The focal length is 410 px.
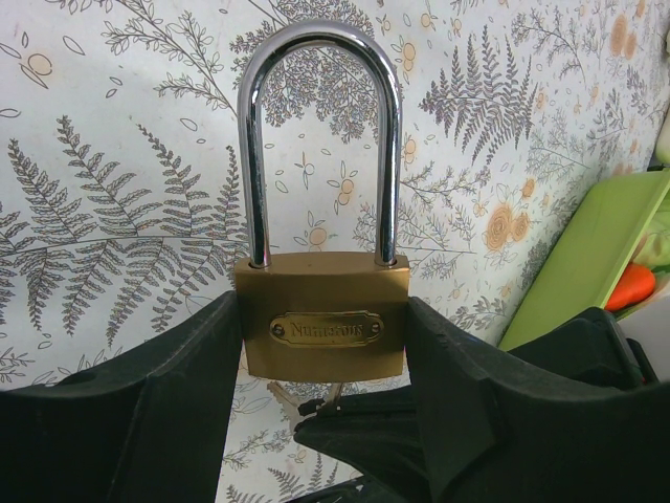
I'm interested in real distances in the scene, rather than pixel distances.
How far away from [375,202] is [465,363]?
198 mm

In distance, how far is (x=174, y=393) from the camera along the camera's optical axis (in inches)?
3.35

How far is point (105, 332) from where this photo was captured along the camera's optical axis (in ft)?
0.62

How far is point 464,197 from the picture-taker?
33.9cm

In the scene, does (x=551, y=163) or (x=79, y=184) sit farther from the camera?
(x=551, y=163)

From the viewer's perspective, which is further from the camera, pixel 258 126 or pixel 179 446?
pixel 258 126

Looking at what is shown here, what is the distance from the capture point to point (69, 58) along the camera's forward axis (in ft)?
0.51

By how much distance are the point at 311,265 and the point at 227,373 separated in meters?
0.04

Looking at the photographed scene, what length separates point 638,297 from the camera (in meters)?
0.44

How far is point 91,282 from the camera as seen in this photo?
181mm

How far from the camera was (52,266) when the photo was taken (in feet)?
0.56

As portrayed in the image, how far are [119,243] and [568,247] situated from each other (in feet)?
1.47

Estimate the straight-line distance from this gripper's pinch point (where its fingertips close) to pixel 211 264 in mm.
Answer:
89

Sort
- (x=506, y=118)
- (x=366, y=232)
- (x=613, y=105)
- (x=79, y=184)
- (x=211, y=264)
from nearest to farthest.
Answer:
(x=79, y=184) < (x=211, y=264) < (x=366, y=232) < (x=506, y=118) < (x=613, y=105)

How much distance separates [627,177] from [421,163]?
317mm

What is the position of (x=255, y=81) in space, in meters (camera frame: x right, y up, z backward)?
(-0.019, 0.046, -0.108)

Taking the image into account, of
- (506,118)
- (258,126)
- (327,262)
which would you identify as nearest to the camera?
(258,126)

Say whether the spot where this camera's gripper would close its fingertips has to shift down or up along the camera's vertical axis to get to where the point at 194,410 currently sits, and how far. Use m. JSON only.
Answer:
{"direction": "down", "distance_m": 0.019}

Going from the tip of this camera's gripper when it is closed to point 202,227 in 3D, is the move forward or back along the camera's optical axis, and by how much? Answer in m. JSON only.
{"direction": "forward", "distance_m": 0.057}

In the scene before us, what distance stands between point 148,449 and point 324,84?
0.20 meters

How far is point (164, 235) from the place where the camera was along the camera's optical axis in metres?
0.20

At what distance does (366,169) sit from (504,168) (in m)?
0.17

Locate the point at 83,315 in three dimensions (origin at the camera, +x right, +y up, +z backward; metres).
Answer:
(-0.109, -0.027, -0.183)

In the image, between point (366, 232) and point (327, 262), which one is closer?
point (327, 262)

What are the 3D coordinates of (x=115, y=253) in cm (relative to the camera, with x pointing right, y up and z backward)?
(-9.5, 0.1, -18.5)

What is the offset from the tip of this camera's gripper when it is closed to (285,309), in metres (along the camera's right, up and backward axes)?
(-0.012, 0.000, 0.015)

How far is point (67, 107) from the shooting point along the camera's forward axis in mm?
160
